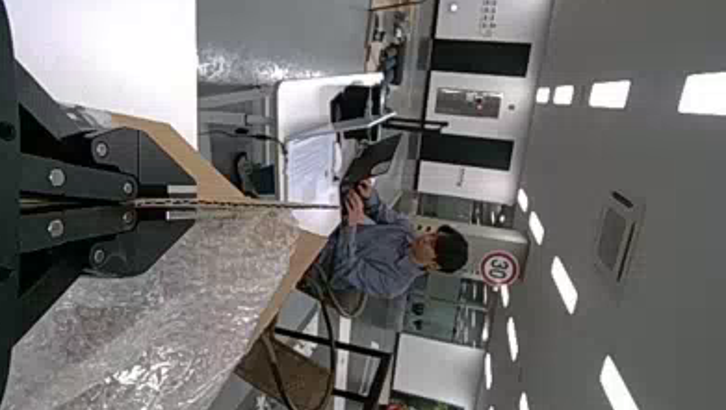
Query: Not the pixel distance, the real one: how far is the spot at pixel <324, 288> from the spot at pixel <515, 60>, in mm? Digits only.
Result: 8500
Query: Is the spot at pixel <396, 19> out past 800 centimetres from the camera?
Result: No
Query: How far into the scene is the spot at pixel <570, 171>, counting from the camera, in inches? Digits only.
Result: 220.1
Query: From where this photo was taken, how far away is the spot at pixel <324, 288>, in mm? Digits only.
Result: 1998
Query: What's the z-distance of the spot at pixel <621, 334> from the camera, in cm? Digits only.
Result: 346.2
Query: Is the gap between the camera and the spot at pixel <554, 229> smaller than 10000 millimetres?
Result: Yes
